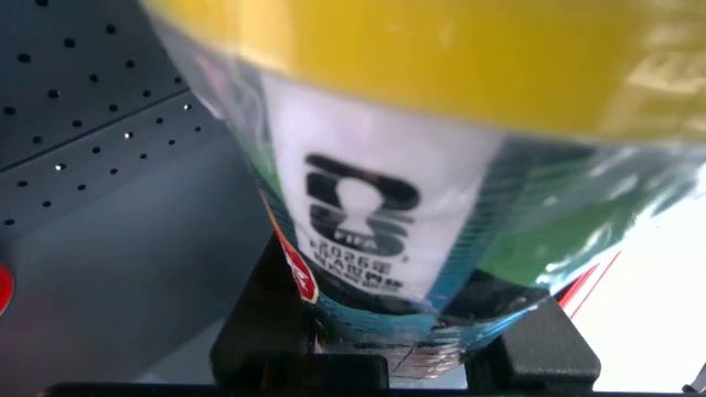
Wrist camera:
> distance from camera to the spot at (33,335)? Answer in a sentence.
The camera sees the spot at (33,335) at a depth of 22.2 centimeters.
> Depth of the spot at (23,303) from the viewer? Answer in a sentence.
The spot at (23,303) has a depth from the camera of 23.2 centimeters.
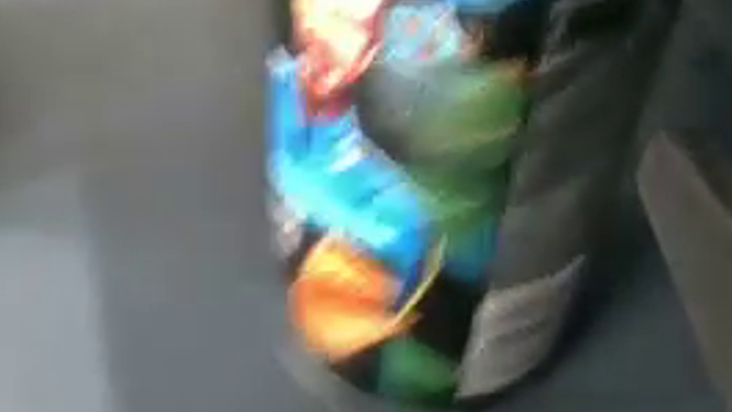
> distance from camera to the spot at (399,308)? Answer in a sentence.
The camera sees the spot at (399,308) at a depth of 18.1 centimeters.
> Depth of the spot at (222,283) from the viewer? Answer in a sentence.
The spot at (222,283) has a depth from the camera of 24.9 centimeters.
